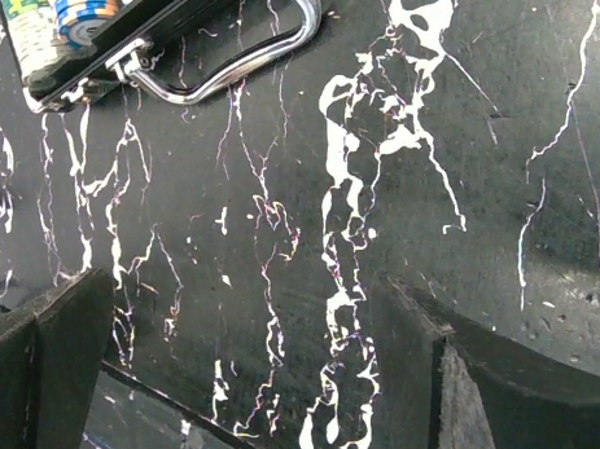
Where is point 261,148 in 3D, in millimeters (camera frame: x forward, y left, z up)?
(291, 21, 40)

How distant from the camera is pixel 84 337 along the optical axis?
12.6cm

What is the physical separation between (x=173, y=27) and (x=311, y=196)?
11.2 centimetres

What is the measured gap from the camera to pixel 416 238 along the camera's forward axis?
0.830 ft

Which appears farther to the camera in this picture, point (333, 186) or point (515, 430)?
point (333, 186)

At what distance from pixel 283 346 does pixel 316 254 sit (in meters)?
0.059

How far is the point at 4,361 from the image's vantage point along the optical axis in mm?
87

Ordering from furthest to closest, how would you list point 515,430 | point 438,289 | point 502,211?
point 438,289 → point 502,211 → point 515,430

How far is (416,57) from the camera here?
0.783 feet

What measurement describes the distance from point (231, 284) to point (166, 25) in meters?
0.143

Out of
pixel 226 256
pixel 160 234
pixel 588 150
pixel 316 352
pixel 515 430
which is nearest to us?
pixel 515 430

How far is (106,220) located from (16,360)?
0.296 metres

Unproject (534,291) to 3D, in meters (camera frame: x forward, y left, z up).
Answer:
(0.229, -0.093, -0.027)

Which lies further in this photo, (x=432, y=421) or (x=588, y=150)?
(x=588, y=150)

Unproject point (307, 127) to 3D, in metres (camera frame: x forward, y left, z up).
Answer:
(0.274, -0.003, 0.047)

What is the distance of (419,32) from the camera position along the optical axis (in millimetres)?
236

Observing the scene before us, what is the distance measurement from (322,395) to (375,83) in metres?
0.161

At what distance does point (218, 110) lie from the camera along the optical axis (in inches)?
11.93

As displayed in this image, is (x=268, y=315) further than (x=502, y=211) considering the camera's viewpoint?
Yes

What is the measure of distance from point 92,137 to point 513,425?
1.153 feet

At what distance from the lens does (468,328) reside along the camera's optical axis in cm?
10.2

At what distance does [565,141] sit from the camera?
21.4 cm

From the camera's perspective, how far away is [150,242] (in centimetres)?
35.2
